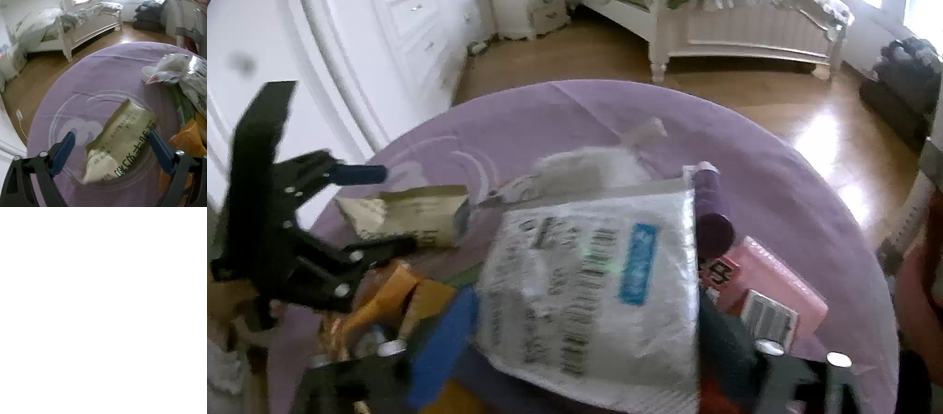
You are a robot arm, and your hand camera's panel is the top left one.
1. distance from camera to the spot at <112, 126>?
4.6 in.
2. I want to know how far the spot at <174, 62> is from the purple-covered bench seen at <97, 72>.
5.6 in.
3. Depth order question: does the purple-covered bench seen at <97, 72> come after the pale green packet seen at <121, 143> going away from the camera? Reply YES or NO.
YES.
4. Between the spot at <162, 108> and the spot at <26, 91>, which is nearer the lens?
The spot at <162, 108>.
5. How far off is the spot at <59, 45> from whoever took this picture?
48.1 in.
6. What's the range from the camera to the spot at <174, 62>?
5.0 in.
